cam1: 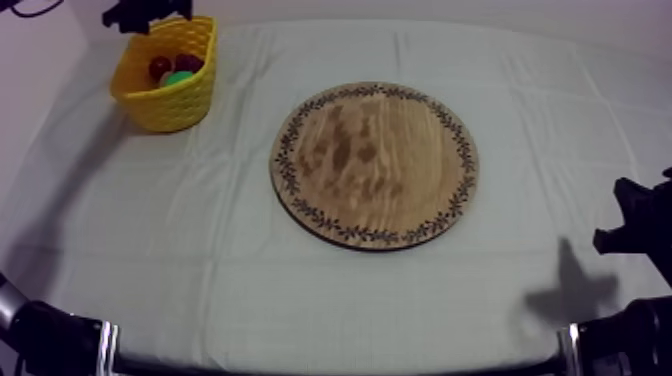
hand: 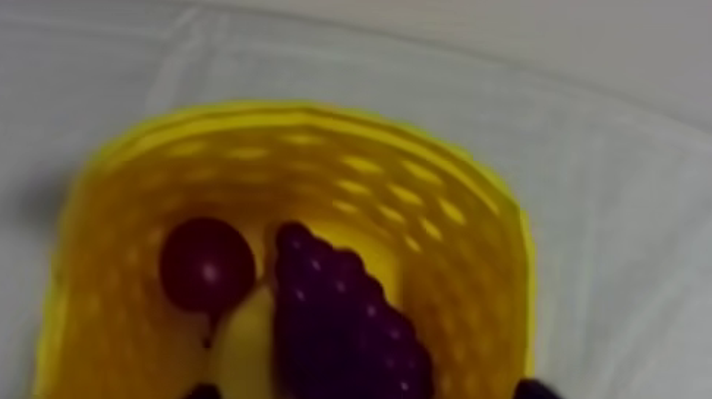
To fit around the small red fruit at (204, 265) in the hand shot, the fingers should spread 5.2 centimeters.
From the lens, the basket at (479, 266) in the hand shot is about 25.2 centimeters away.
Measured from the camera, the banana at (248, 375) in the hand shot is 27.8 centimeters away.
